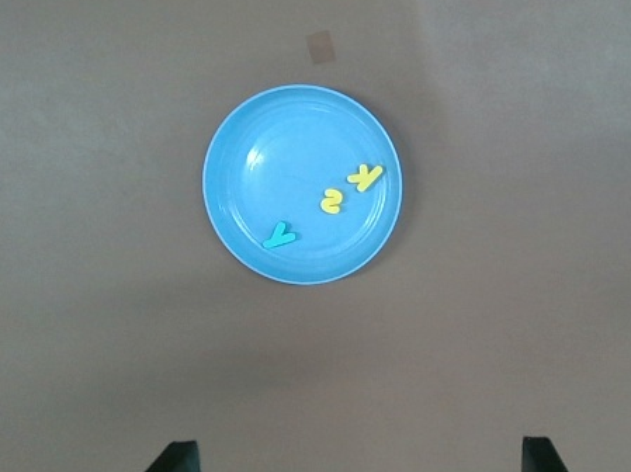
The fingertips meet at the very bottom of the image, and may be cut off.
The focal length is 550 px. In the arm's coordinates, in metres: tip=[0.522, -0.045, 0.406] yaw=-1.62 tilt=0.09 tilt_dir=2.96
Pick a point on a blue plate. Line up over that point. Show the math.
Blue plate: pixel (301, 170)
Where the gripper would land: (392, 232)
Error right in the image: about -0.091 m
Error up in the image: about 0.067 m
Image right, in the arm's axes = (cos(yaw), sin(yaw)) = (cos(-1.62), sin(-1.62)) = (-0.049, -0.999)
Image up, in the arm's axes = (-sin(yaw), cos(yaw)) = (0.999, -0.049)
Move = error right * image right + error up * image up = -0.091 * (-0.049, -0.999) + 0.067 * (0.999, -0.049) = (0.071, 0.088) m
New position = tip + move = (0.522, -0.045) + (0.071, 0.088) = (0.593, 0.043) m
Length of the move = sqrt(0.071^2 + 0.088^2) = 0.113 m
Already lined up (within 0.02 m)? 0.113 >= 0.02, so no
